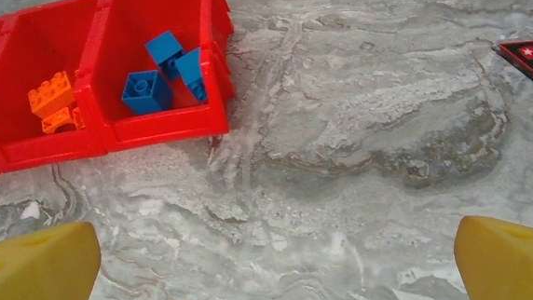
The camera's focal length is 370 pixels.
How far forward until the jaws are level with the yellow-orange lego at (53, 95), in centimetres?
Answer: 28.4 centimeters
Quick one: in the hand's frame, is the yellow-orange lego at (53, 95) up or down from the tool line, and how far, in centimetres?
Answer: down 8.9 centimeters
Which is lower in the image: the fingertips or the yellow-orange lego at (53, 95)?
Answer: the fingertips
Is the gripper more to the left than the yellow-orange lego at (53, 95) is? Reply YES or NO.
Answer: NO
